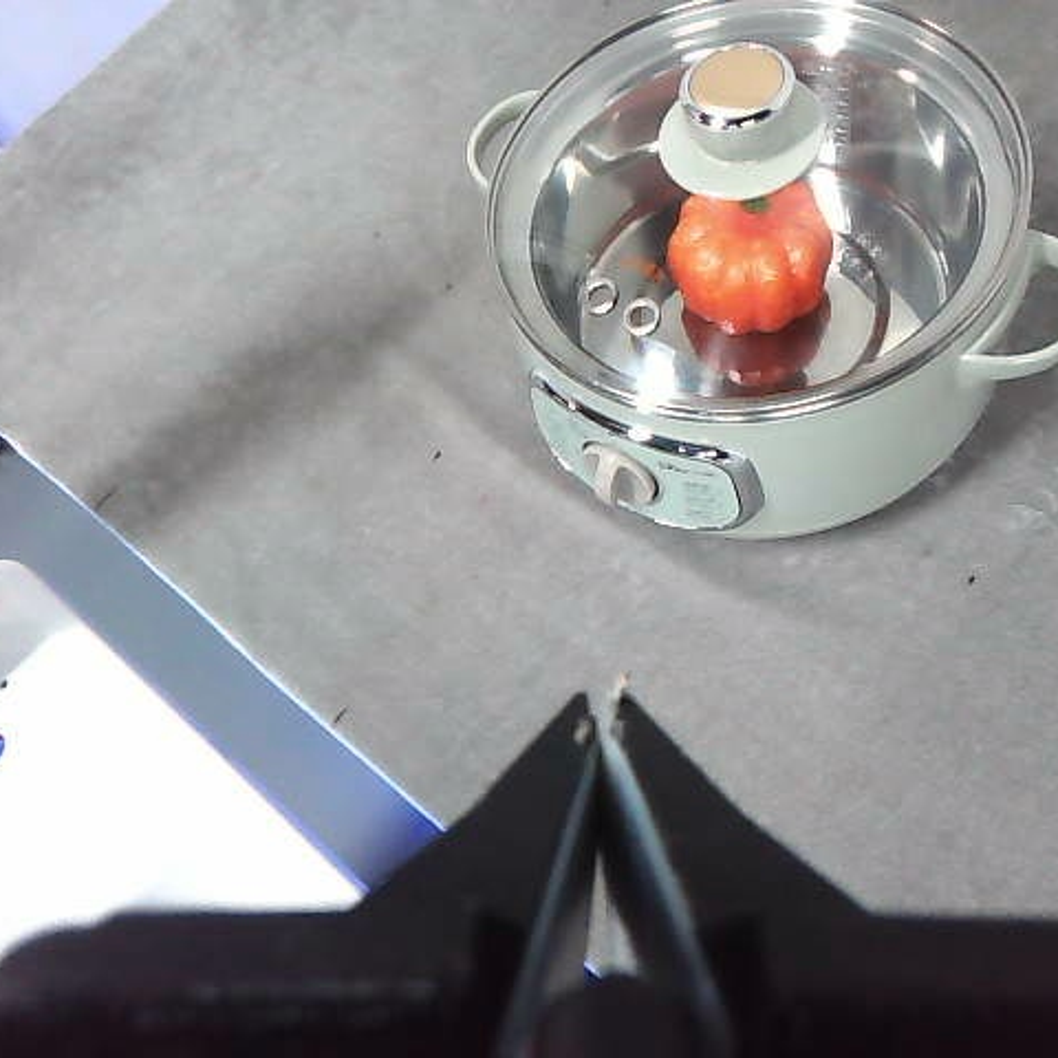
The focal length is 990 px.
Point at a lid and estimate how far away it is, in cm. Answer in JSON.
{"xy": [743, 113], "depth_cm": 39.1}
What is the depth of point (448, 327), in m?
0.619
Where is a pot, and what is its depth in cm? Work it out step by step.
Location: (849, 472)
Edge pixels: (529, 375), (1026, 137)
Apparent span = √((1026 − 529)² + (375 − 137)²) = 551 px
True span ≈ 23.6 cm
Depth = focal length × true span ÷ apparent span = 990 × 23.6 ÷ 551 = 42.4 cm
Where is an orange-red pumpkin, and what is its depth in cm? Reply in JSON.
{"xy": [750, 258], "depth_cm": 46.6}
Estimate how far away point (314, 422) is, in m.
0.606
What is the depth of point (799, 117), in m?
0.405
